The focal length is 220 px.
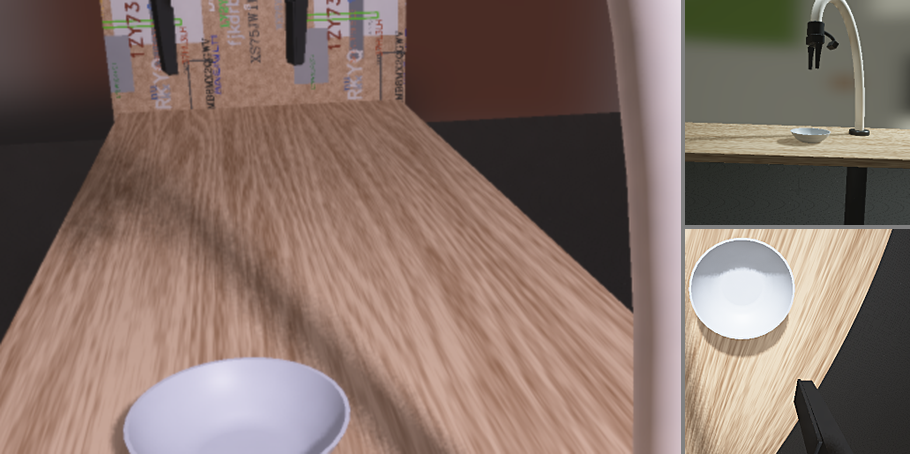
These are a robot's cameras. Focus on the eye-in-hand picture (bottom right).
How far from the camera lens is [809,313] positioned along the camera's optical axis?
0.378 metres

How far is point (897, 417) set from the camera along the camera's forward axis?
77.85 inches

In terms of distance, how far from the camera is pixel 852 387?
1.648 meters

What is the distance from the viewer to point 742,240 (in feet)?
0.881

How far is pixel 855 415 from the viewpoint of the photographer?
1809mm

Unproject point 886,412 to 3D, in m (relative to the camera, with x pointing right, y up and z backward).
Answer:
(0.862, -0.625, -1.900)

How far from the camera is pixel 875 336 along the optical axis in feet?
4.886

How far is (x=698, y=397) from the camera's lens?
402 mm

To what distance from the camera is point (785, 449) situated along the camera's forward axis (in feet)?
6.015

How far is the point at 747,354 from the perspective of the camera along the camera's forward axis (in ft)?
1.265
